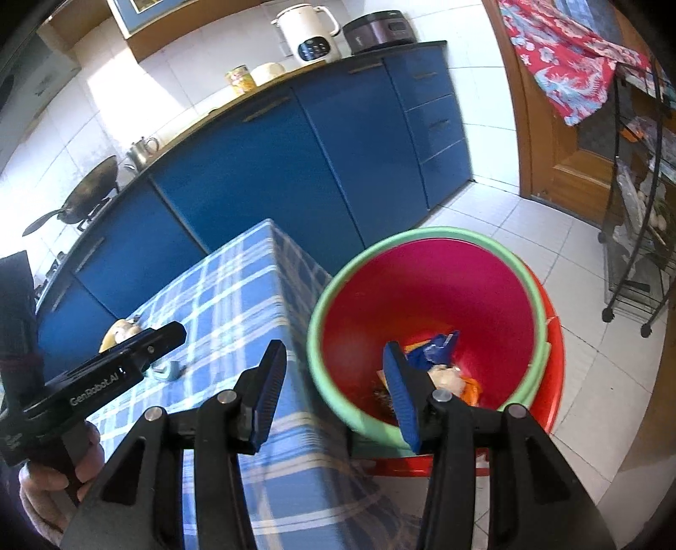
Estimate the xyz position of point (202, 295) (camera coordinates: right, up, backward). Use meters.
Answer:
(-0.218, -0.026, -0.385)

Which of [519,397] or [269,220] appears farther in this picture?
[269,220]

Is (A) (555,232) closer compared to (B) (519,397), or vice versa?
(B) (519,397)

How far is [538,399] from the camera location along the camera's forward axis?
0.565ft

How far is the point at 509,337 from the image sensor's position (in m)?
0.263

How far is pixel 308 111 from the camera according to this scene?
0.654 meters

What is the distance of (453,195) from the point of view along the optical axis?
1188 millimetres

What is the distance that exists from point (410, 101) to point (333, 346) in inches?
38.14

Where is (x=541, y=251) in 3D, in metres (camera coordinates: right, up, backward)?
(0.794, 0.109, -0.770)

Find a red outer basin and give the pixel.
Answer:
(549, 380)

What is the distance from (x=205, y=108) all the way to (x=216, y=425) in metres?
1.251

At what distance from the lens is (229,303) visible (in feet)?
1.113

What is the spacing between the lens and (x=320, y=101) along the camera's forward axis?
2.144 ft

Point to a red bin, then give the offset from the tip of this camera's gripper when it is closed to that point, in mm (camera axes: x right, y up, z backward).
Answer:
[427,313], offset (144, -16, -262)

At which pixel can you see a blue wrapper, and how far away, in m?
(437,346), 0.375 m

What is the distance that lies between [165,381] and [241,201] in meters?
0.543

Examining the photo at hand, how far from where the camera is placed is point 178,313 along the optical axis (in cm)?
38.4

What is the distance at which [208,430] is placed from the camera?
0.192 feet

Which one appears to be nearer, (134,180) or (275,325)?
(275,325)
